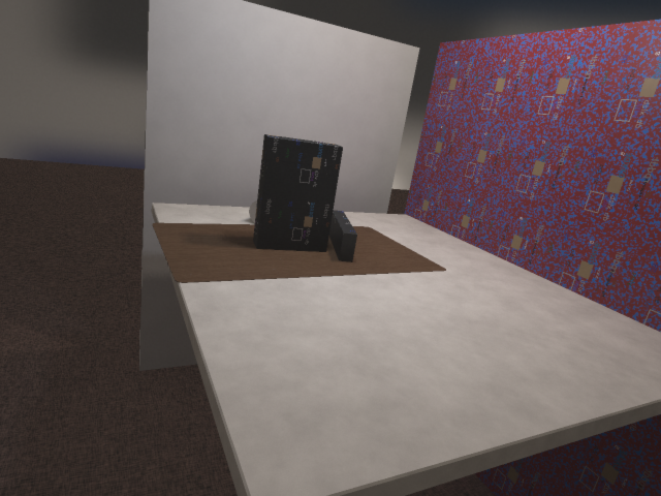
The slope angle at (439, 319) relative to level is 0 degrees.
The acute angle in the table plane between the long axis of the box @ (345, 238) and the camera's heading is 9 degrees.
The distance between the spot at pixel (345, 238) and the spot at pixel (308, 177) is 152 millimeters.
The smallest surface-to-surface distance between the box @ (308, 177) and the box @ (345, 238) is 22 millimeters.
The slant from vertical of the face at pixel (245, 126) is 0 degrees.
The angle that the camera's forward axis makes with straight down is 73 degrees.
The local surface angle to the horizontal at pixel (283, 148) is 90 degrees.
